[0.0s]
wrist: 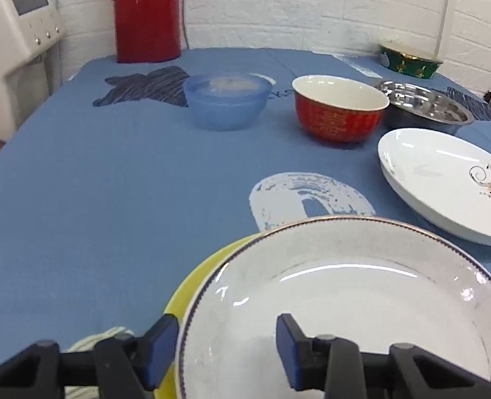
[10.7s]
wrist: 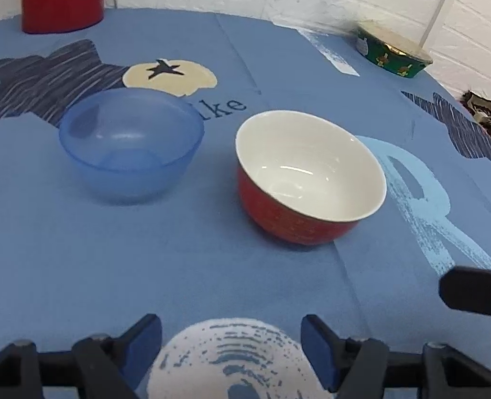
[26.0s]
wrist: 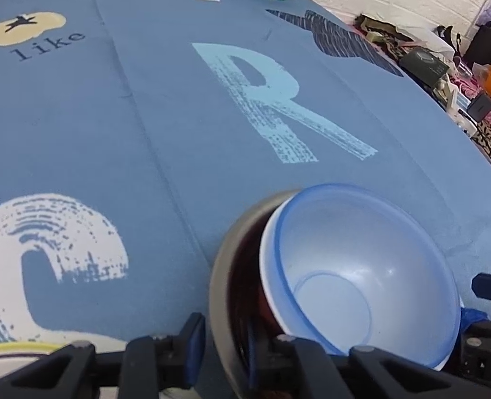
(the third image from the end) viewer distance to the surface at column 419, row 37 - 80.6cm
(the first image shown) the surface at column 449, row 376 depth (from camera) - 7.0cm
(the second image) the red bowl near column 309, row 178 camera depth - 28.3cm
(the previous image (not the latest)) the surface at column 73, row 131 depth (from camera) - 23.2cm
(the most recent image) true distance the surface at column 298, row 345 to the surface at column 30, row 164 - 20.8cm
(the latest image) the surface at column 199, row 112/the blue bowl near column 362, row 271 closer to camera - The blue bowl near column 362, row 271
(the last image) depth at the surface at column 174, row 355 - 9.6cm
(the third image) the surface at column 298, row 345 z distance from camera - 9.2cm
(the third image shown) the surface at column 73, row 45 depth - 32.2cm
